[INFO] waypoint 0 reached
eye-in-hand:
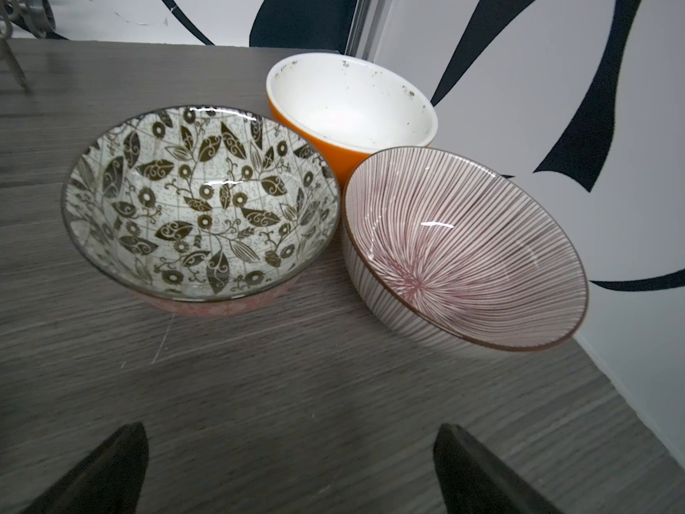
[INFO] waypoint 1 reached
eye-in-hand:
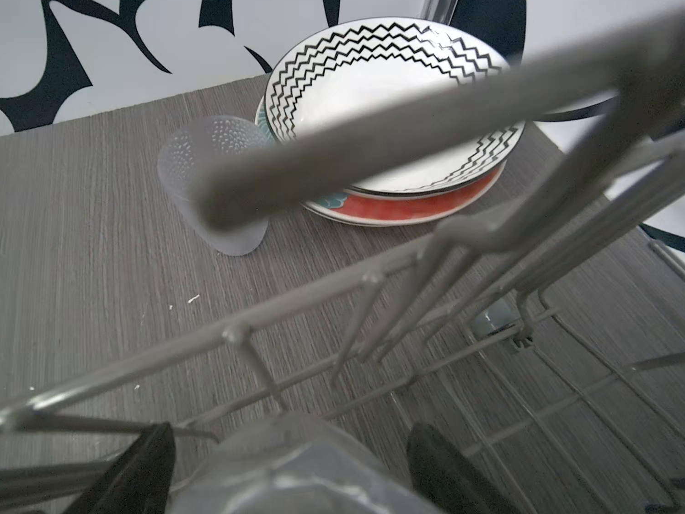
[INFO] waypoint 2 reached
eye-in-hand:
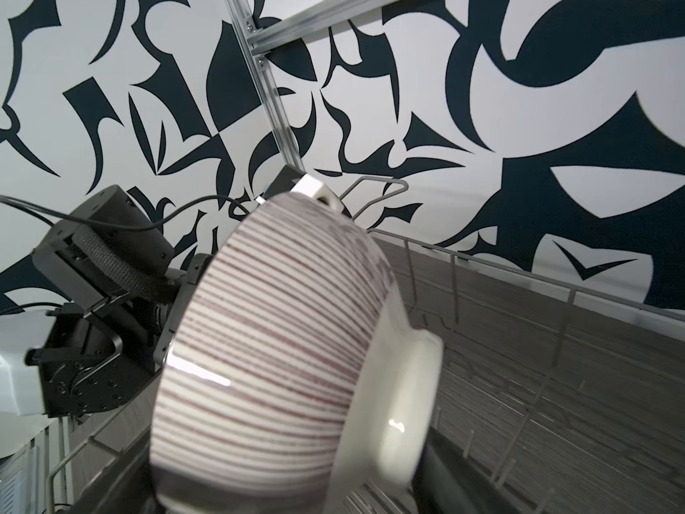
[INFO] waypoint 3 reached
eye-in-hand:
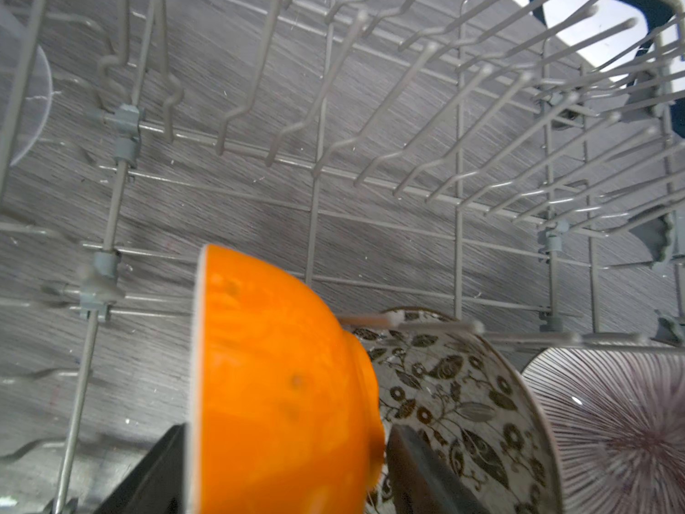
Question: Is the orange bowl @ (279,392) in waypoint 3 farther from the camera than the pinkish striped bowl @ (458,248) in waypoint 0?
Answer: No.

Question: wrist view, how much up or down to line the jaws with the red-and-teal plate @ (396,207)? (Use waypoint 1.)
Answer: Up 2.8 centimeters.

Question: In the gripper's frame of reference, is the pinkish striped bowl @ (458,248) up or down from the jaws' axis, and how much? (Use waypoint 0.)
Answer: Up 1.4 centimeters.

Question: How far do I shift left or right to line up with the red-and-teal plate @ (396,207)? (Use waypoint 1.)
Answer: Right 6.4 centimeters.

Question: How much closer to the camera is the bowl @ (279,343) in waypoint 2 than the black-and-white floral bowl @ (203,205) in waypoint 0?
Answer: 11.6 centimeters.

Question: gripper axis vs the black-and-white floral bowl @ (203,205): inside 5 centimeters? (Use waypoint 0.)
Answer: No.

